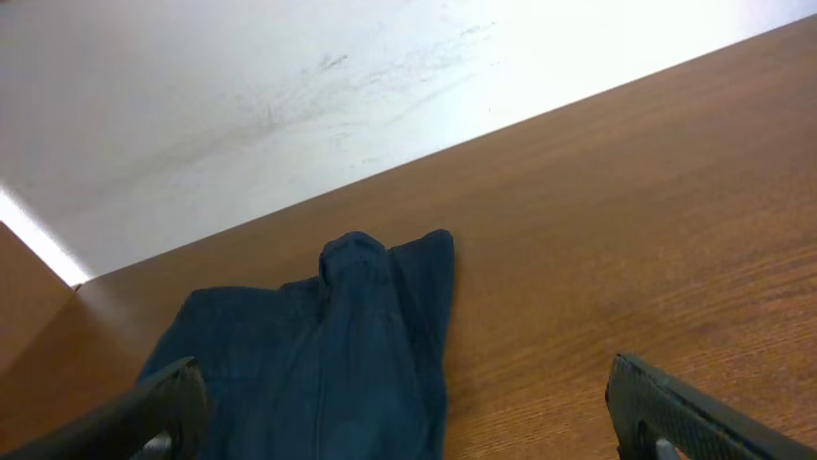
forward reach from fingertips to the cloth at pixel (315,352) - 0.136 metres.
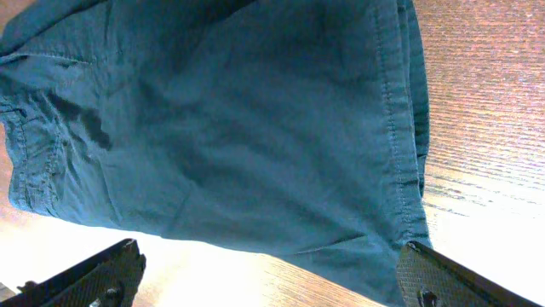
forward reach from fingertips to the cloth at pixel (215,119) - 0.130 metres.
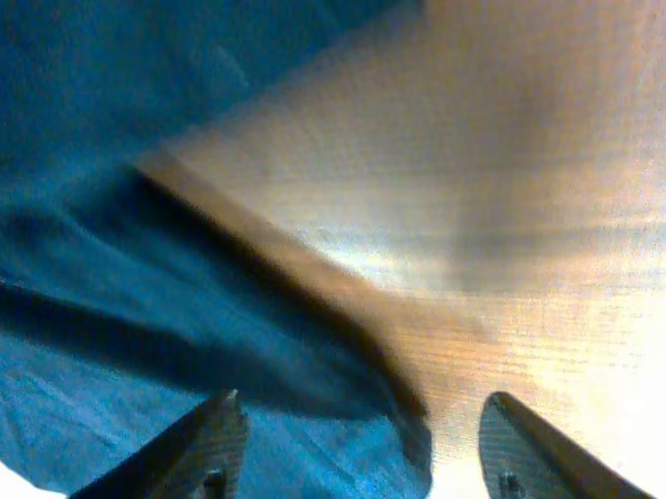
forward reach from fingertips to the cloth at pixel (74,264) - 0.087 metres.
